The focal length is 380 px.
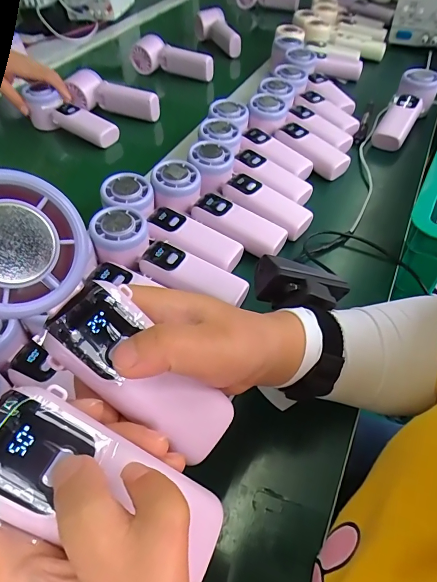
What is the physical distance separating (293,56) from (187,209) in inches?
17.00

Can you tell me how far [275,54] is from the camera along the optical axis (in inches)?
28.63

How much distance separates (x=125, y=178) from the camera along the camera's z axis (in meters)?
0.42

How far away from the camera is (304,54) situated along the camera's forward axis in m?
0.69

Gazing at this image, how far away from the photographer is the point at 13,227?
0.464ft

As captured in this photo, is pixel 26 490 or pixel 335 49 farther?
pixel 335 49

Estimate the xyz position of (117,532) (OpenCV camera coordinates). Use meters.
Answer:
(-0.030, 0.072, 0.114)

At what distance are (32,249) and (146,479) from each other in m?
0.09

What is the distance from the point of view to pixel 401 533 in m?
0.19

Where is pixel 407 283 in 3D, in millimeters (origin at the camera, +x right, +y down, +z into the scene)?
(210, -8, 424)

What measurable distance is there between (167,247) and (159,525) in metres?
0.29

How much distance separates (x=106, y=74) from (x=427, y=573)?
1.27 m

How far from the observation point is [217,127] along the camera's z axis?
49.1cm

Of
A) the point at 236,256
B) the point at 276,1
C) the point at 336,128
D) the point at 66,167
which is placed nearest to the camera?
the point at 236,256

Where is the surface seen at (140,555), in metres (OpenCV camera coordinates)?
(-0.023, 0.077, 0.110)

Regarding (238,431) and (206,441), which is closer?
(206,441)

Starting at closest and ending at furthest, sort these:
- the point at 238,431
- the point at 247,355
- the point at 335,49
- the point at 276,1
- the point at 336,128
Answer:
the point at 247,355 → the point at 238,431 → the point at 336,128 → the point at 335,49 → the point at 276,1

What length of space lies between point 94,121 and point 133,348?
0.53 m

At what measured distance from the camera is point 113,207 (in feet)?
1.28

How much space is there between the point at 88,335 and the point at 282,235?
278 mm

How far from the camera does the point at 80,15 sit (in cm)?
99.3

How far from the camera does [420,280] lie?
0.40 m

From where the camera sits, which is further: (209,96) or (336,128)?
(209,96)
